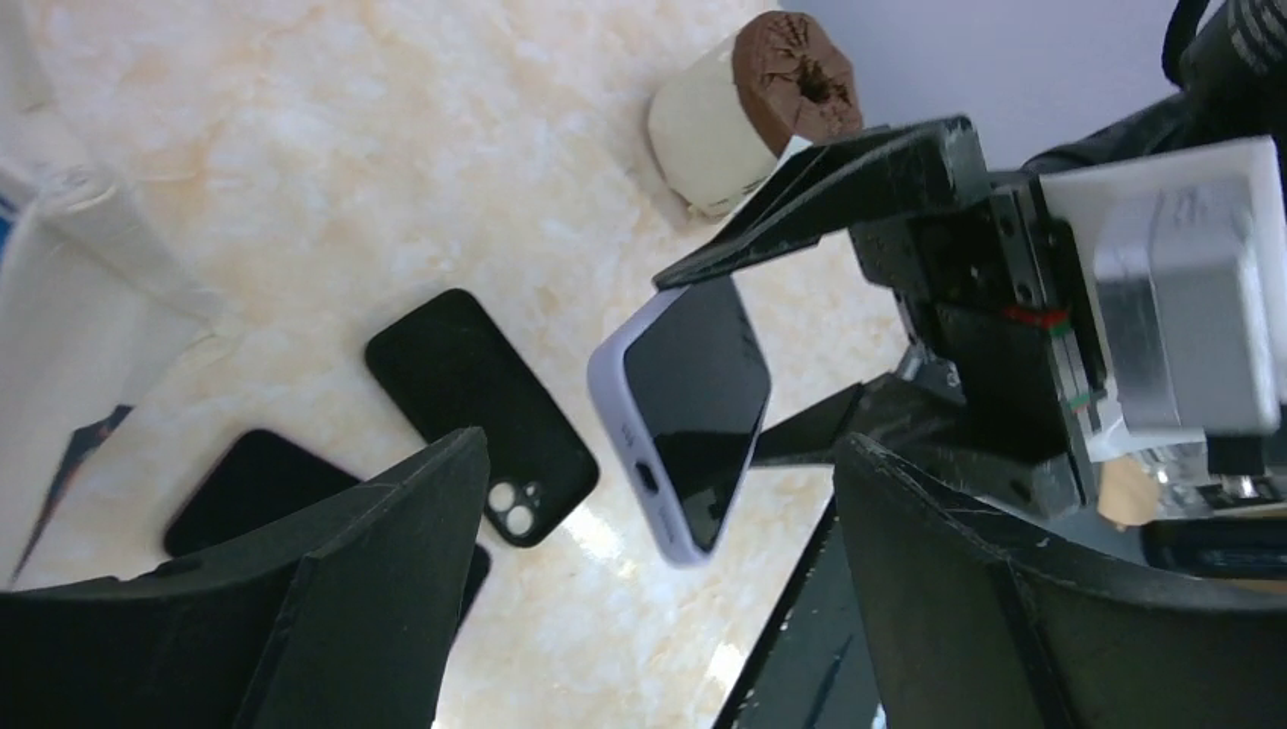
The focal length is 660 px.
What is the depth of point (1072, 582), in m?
0.068
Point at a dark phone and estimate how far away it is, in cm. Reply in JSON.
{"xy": [457, 380], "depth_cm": 38.7}
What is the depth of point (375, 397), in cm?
36.3
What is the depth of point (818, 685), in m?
0.488
